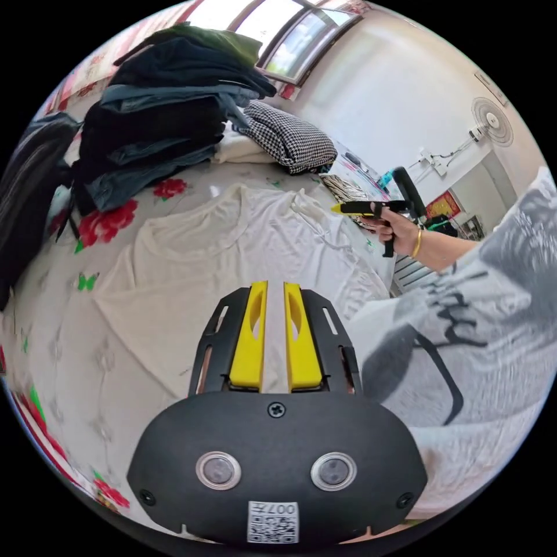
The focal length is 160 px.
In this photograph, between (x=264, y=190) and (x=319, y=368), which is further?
(x=264, y=190)

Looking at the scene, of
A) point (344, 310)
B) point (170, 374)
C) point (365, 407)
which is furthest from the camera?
point (344, 310)

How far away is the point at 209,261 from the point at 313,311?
0.717ft

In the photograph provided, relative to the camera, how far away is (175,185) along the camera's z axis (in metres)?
0.291

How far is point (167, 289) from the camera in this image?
0.688ft

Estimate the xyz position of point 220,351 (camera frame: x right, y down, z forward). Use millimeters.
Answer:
(-28, 31, 70)

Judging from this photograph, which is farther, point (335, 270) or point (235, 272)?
point (335, 270)

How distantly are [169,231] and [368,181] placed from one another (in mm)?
1473

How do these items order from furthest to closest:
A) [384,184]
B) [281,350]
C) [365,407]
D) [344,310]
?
[384,184]
[344,310]
[281,350]
[365,407]

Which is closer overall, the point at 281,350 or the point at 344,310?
the point at 281,350

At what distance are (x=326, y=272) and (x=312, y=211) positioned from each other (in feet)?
0.608

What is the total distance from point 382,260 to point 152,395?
69.1cm

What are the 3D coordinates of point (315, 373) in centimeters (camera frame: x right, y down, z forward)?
(1.5, 3.8, 6.4)

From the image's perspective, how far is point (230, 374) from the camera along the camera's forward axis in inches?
2.44

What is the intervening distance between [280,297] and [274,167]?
47.4cm

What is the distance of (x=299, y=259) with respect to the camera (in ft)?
1.107

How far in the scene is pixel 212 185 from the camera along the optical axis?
0.335 metres

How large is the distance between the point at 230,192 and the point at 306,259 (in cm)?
23.5

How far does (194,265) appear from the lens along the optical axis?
24.2 centimetres

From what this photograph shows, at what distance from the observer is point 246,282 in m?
0.270

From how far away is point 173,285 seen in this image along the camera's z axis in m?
0.216

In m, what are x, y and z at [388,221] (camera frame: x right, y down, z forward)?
(0.215, -0.124, 0.271)

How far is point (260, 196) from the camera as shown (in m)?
0.370
